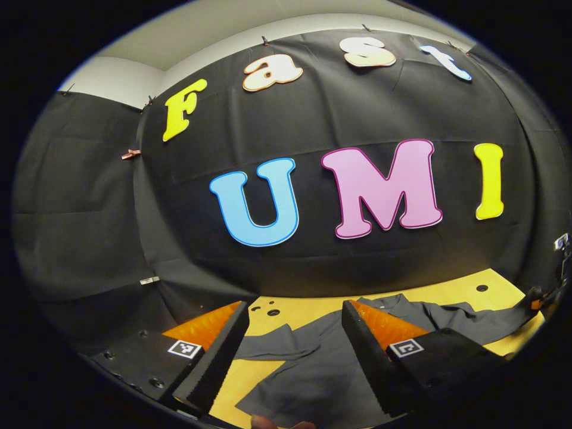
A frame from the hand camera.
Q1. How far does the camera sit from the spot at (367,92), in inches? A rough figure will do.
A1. About 18 inches.

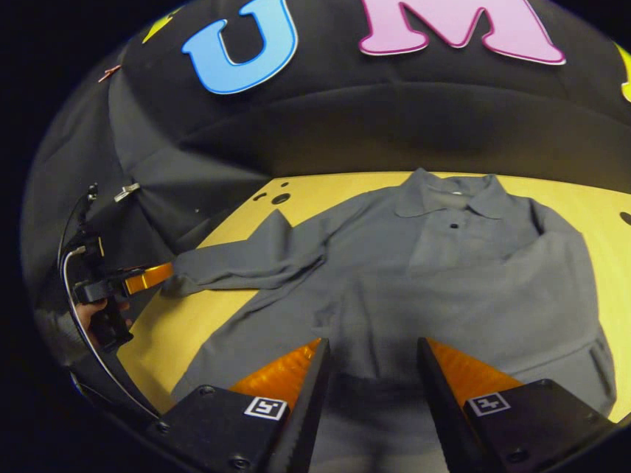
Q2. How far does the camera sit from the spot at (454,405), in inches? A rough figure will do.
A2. About 2 inches.

